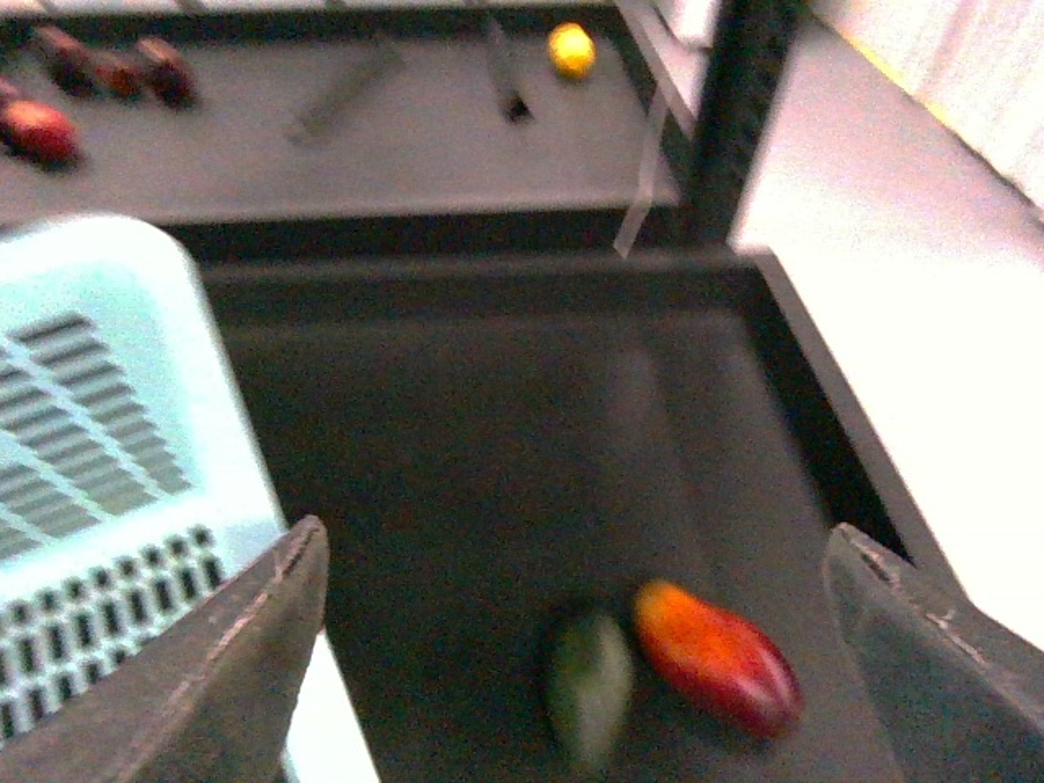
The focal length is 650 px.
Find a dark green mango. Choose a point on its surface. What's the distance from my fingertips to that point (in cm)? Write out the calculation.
Where the fingertips would meet: pixel (573, 545), depth: about 10.0 cm
Dark green mango: pixel (588, 690), depth: about 41.2 cm
Forward = object depth - fingertip depth = 41.2 - 10.0 = 31.2 cm
Right of the fingertips: about 3.4 cm
Down from the fingertips: about 16.3 cm
Distance = sqrt(forward^2 + right^2 + down^2) = sqrt(31.2^2 + 3.4^2 + 16.3^2) = 35.4 cm
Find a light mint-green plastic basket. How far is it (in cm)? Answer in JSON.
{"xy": [98, 376], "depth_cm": 28.3}
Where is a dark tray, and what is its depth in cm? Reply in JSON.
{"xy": [459, 442], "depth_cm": 61.0}
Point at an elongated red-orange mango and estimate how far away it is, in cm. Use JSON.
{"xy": [718, 658], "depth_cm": 42.5}
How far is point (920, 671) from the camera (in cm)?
7.9
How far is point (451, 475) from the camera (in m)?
0.584
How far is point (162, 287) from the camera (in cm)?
25.1
